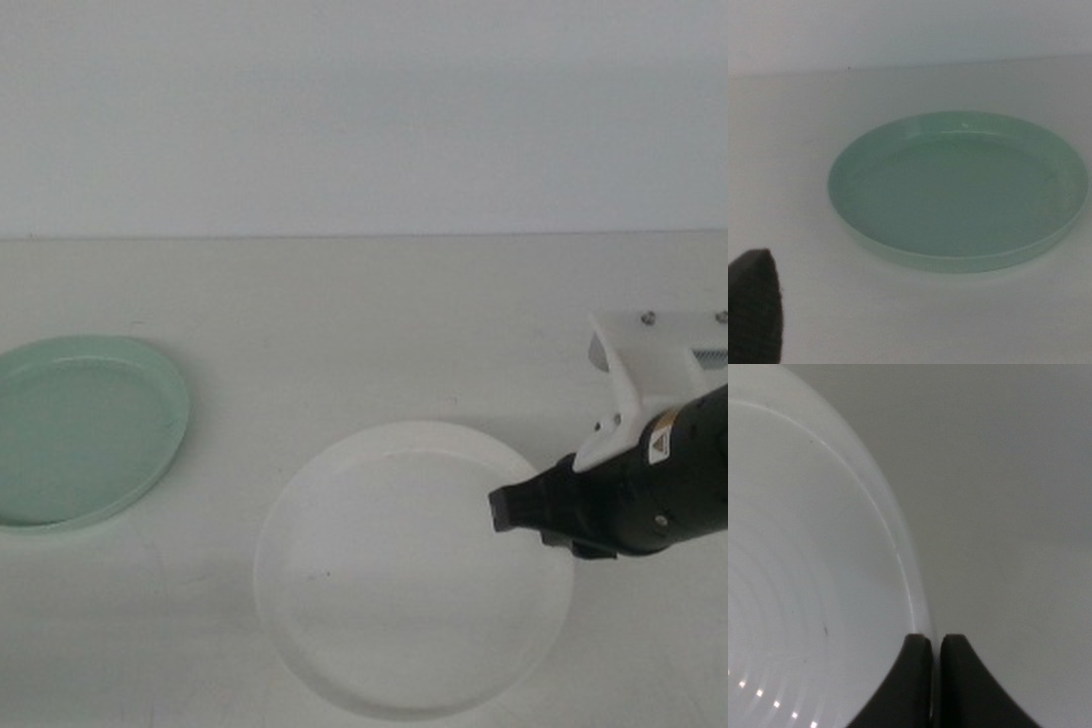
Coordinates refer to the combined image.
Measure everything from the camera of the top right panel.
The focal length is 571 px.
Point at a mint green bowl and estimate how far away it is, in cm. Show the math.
Pixel: (959, 190)
Edge pixels: (829, 191), (1086, 191)
Apparent size = 1086 - 829 = 257 px
Real size ≈ 18.0 cm
Depth = focal length · real size / apparent size = 571 · 18.0 / 257 = 40.0 cm
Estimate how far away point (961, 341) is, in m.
0.303
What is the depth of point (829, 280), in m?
0.347
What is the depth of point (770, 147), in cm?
49.2
